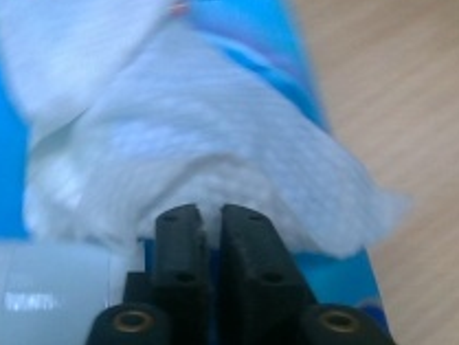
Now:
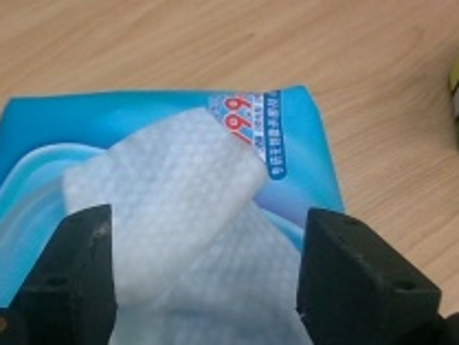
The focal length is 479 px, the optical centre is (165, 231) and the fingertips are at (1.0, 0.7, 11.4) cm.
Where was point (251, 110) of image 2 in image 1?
out of view
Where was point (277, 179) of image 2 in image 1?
out of view
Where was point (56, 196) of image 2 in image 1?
out of view
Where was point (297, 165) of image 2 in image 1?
out of view
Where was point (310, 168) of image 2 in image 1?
out of view
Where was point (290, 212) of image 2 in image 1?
[230, 30]
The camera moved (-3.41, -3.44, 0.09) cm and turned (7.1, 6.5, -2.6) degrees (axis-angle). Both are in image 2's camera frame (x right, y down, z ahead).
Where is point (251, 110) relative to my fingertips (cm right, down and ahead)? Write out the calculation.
In image 1: out of view, so can't triangulate
Depth by eye ≈ 15.9 cm
Right of the camera = (x − centre x) × depth / focal length = (251 − 165) × 15.9 / 479 = 2.9 cm
Down from the camera = (y − centre y) × depth / focal length = (110 − 231) × 15.9 / 479 = -4.0 cm
From the fingertips = (right, down, depth) − fingertips = (2.9, -4.0, 15.9) − (1.0, 0.7, 11.4) = (1.9, -4.7, 4.5) cm
Between the fingers? no
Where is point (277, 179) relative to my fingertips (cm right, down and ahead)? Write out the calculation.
In image 1: out of view, so can't triangulate
Depth by eye ≈ 14.3 cm
Right of the camera = (x − centre x) × depth / focal length = (277 − 165) × 14.3 / 479 = 3.3 cm
Down from the camera = (y − centre y) × depth / focal length = (179 − 231) × 14.3 / 479 = -1.6 cm
From the fingertips = (right, down, depth) − fingertips = (3.3, -1.6, 14.3) − (1.0, 0.7, 11.4) = (2.3, -2.3, 2.9) cm
Between the fingers? no
